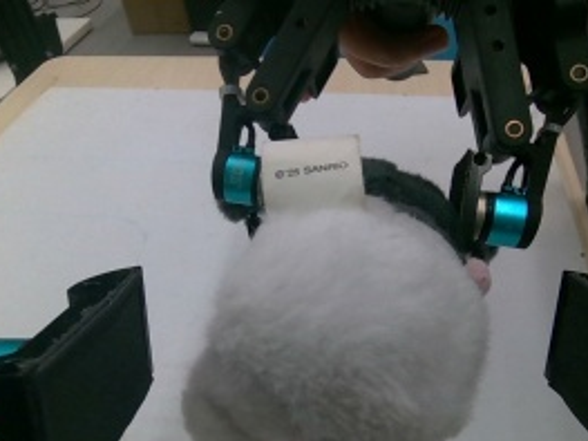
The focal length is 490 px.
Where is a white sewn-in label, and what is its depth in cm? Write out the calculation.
Position in the image: (311, 166)
Edges: (261, 176), (362, 171)
Size in the image = sqrt((362 - 261)^2 + (176 - 171)^2) = 101 px
Actual size ≈ 1.8 cm
Depth = focal length * actual size / size in the image = 490 * 1.8 / 101 = 8.7 cm
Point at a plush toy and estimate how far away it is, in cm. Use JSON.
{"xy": [336, 370], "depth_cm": 7.2}
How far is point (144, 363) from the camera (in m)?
0.092
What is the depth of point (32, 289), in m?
0.330
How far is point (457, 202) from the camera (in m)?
0.142
